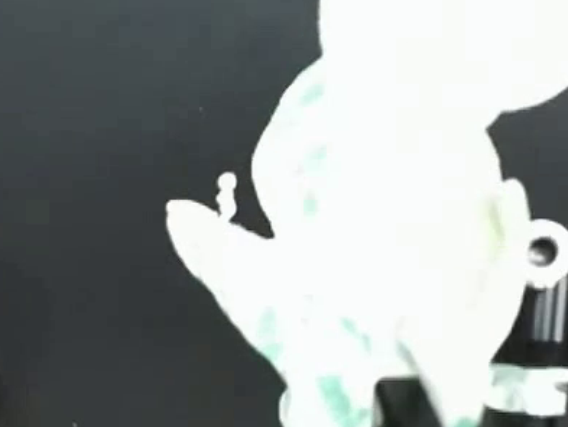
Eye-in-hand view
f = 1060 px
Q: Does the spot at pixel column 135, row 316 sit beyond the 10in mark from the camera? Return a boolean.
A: True
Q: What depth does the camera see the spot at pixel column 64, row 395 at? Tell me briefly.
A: That's 21.7in.
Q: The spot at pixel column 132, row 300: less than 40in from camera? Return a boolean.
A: True
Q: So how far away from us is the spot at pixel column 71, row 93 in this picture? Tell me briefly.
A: Roughly 20.3in.
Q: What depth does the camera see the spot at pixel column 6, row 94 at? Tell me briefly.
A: Roughly 20.4in from the viewpoint.
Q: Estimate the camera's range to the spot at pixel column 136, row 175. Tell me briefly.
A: I'd estimate 20.6in.
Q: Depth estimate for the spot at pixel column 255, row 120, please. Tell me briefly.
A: I'd say 20.3in.
